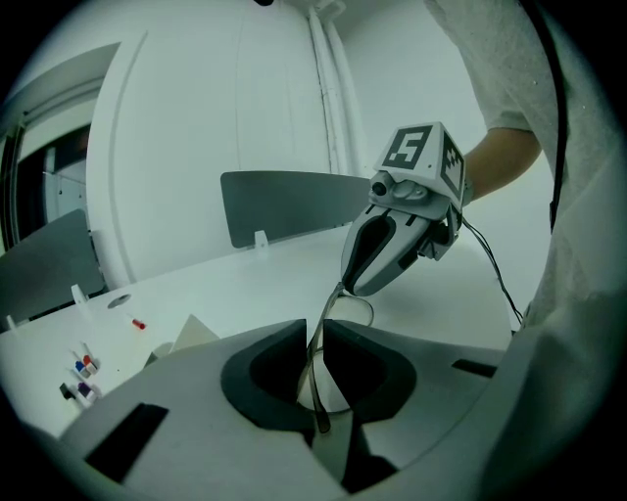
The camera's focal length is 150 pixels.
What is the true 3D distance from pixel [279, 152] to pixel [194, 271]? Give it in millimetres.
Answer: Around 589 mm
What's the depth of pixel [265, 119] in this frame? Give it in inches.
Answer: Around 20.3 in
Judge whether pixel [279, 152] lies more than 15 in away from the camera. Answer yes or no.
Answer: Yes
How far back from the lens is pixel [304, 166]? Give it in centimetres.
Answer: Around 68.7 cm
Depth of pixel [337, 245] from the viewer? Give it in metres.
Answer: Around 0.428 m
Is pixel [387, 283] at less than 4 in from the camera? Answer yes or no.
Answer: No
